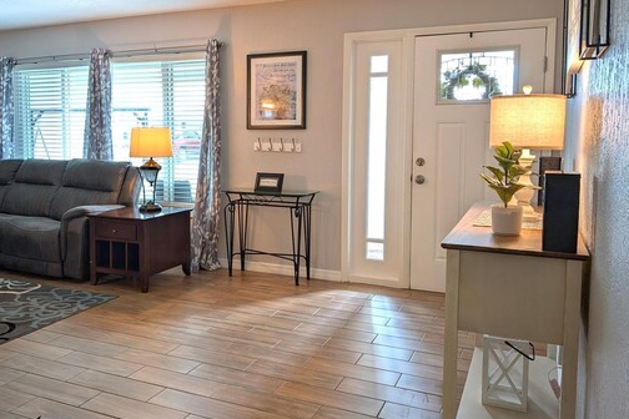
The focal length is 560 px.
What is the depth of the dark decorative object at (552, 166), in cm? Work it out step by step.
Endpoints: (543, 156), (541, 205)
True size: about 27.6 cm
Size in the image = sqrt((543 - 541)^2 + (205 - 156)^2) = 49 px
Distance from the camera = focal length * true size / size in the image = 560 * 27.6 / 49 = 315.4 cm
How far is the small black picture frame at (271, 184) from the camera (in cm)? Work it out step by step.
Endpoints: (254, 182), (283, 182)
True size: about 25.3 cm
Size in the image = 283 - 254 = 29 px
Distance from the camera = focal length * true size / size in the image = 560 * 25.3 / 29 = 488.6 cm
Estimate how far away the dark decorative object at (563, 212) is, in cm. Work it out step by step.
Endpoints: (562, 171), (559, 253)
True size: about 26.3 cm
Size in the image = sqrt((562 - 559)^2 + (253 - 171)^2) = 82 px
Distance from the camera = focal length * true size / size in the image = 560 * 26.3 / 82 = 179.6 cm
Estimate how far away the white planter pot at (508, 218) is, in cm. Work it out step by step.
Endpoints: (509, 204), (509, 236)
True size: about 12.0 cm
Size in the image = 236 - 204 = 32 px
Distance from the camera = focal length * true size / size in the image = 560 * 12.0 / 32 = 210.0 cm
